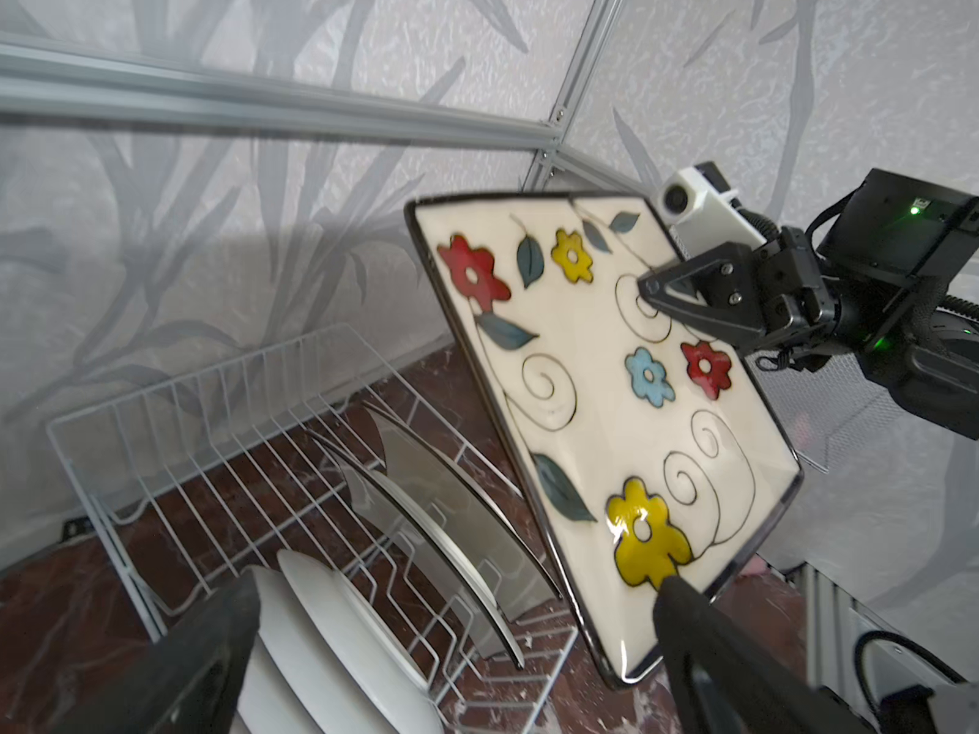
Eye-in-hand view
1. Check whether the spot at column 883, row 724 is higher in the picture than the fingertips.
No.
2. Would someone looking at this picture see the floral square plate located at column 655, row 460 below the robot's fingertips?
No.
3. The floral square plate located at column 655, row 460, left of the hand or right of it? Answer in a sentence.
Compared with the jaws, the floral square plate located at column 655, row 460 is off to the right.
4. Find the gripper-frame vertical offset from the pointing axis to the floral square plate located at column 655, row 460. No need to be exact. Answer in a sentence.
In gripper coordinates, the vertical correction needed to align with the floral square plate located at column 655, row 460 is 2 in down.
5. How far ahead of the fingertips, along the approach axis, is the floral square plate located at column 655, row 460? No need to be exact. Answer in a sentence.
Counting only the direction the gripper points, the floral square plate located at column 655, row 460 is ahead of the jaw tips by 4 in.
